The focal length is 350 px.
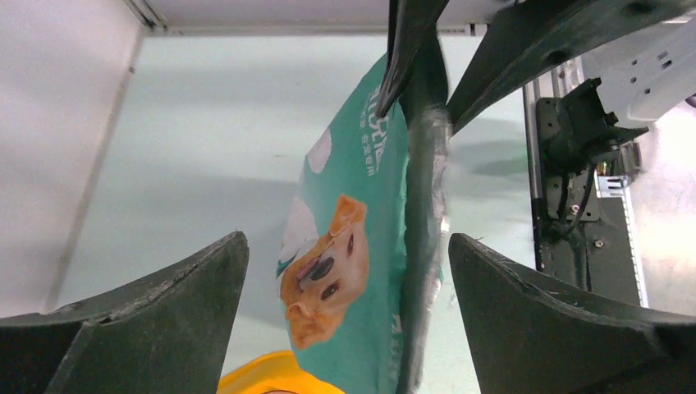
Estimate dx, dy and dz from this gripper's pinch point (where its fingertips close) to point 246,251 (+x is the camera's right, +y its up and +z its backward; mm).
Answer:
(-42, -5, -2)

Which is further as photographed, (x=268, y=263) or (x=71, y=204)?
(x=71, y=204)

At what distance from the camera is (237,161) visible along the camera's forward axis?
0.586 m

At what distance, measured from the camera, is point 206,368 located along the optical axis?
0.108m

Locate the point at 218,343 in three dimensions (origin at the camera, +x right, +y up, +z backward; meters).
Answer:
(-0.044, -0.049, -0.118)

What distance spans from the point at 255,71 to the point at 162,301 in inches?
24.72

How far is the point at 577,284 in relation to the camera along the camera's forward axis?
472mm

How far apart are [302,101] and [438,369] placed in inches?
18.29

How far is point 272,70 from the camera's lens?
0.639 m

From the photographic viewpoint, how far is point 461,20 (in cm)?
64.1

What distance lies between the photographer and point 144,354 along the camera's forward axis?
7.6 centimetres

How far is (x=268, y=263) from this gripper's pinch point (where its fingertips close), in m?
0.402

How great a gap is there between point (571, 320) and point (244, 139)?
58.8 cm

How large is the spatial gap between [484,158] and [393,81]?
0.420 meters

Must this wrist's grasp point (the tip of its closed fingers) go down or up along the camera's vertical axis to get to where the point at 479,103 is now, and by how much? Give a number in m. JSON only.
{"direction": "up", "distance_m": 0.063}

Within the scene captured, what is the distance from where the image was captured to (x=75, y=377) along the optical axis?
0.059m

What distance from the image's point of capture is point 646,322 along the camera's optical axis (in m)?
0.055

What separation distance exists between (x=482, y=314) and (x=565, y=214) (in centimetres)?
45.7

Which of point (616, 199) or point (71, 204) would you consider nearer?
point (616, 199)

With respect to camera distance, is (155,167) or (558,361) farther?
(155,167)

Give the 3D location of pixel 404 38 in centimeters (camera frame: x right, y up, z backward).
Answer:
(2.3, 6.8, -15.0)

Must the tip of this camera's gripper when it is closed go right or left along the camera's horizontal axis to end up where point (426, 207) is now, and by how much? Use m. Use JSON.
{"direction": "right", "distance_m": 0.035}

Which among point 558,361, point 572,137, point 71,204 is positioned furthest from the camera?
point 71,204

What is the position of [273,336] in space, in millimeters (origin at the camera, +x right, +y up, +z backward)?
(-107, -193, -492)

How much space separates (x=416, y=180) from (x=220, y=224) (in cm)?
46.0

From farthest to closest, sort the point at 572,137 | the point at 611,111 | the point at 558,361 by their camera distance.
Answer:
1. the point at 572,137
2. the point at 611,111
3. the point at 558,361

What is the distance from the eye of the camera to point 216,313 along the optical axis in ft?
0.382
